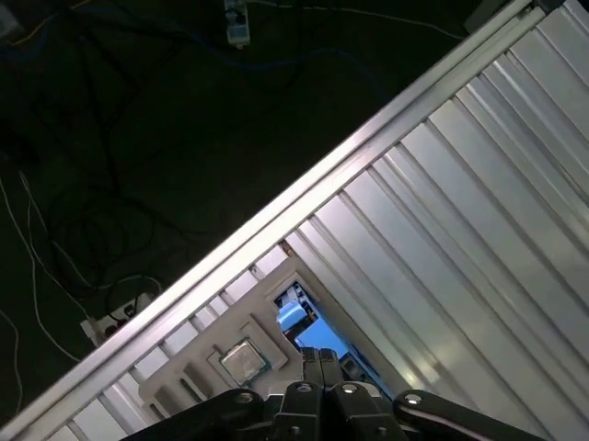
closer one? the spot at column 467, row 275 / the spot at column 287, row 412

spot at column 287, row 412

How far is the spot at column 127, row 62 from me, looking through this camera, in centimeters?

120.3

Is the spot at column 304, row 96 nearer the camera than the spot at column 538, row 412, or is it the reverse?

spot at column 538, row 412

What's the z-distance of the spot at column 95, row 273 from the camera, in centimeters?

119.5

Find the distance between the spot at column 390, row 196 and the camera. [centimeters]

38.2

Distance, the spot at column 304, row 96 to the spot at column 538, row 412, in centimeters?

109.0

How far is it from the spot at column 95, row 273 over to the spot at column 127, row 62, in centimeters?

70.9

